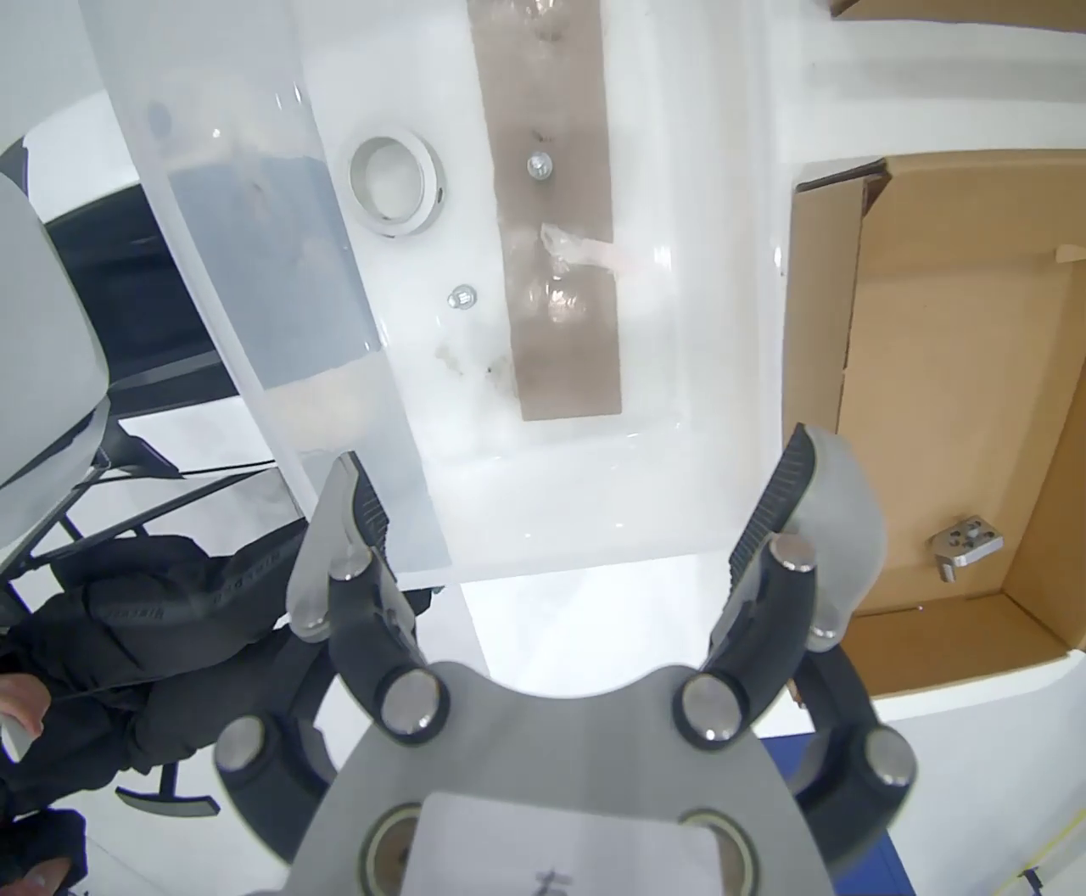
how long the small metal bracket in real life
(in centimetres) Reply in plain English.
Roughly 4 cm at its longest.
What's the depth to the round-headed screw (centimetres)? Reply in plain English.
Close to 20 cm.
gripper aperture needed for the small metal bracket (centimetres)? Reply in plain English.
That'd be about 3 cm.
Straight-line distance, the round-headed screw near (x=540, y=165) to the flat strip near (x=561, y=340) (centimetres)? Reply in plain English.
Straight line: 9 cm.
